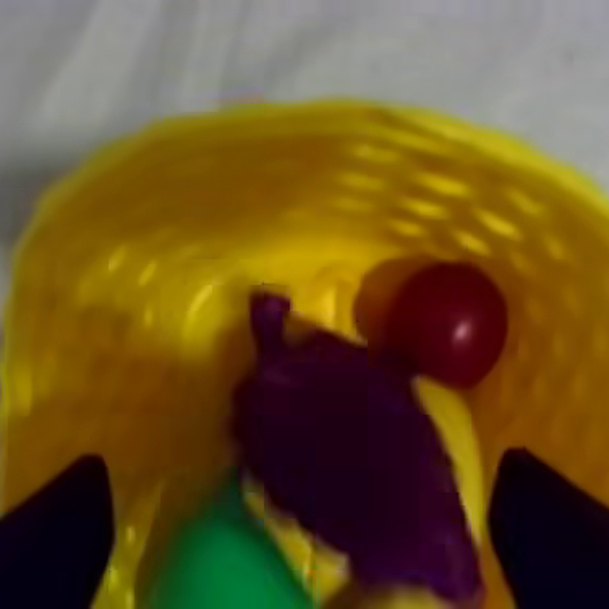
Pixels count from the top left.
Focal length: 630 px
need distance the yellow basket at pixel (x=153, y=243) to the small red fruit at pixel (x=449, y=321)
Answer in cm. Around 11.3 centimetres, point to point.
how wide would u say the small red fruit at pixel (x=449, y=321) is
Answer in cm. Around 4.8 centimetres across.
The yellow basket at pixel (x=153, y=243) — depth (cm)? It's about 21.6 centimetres away.
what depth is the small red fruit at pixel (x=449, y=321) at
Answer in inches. 9.2 inches, roughly.
